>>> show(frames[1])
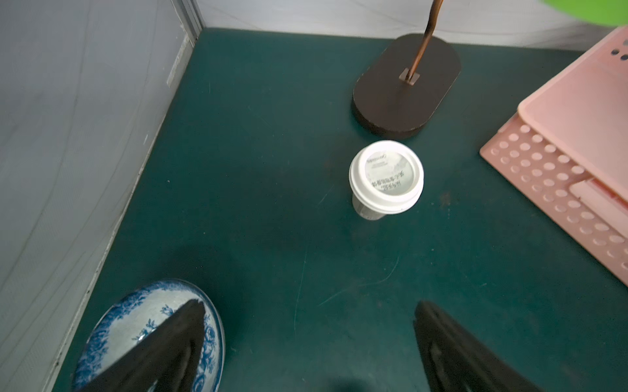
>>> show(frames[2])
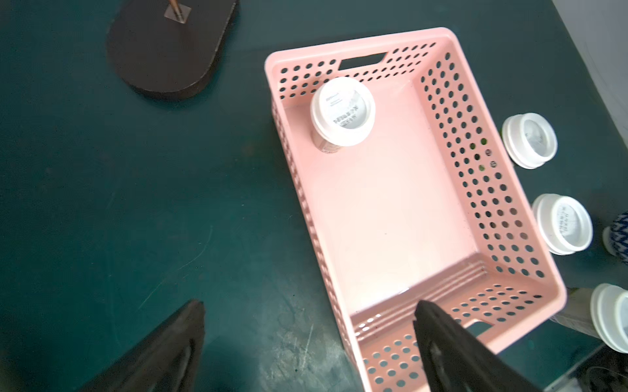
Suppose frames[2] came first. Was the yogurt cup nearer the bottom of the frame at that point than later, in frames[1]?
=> no
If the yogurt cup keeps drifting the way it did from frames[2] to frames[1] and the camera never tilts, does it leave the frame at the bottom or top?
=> bottom
